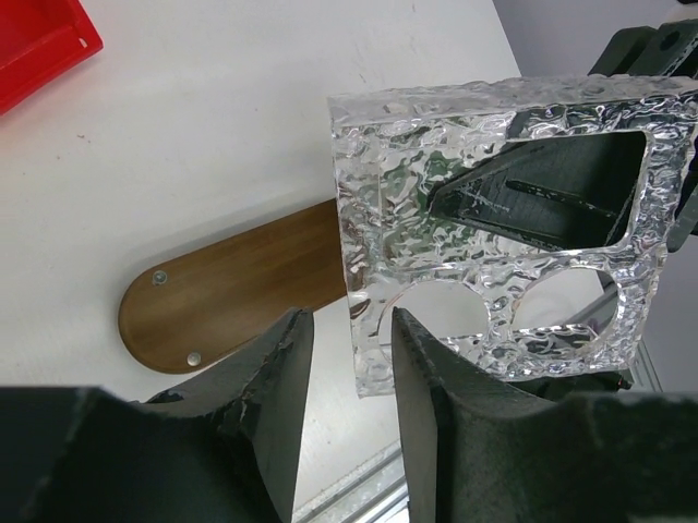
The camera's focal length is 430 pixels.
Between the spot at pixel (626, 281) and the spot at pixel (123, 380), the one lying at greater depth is the spot at pixel (123, 380).
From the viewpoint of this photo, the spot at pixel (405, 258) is 13.2 centimeters away.
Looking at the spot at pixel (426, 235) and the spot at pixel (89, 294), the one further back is the spot at pixel (89, 294).
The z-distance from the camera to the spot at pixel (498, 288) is 14.0 centimeters.
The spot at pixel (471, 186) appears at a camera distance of 12.3 centimeters.
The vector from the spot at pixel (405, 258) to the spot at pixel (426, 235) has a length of 1.0 centimeters.
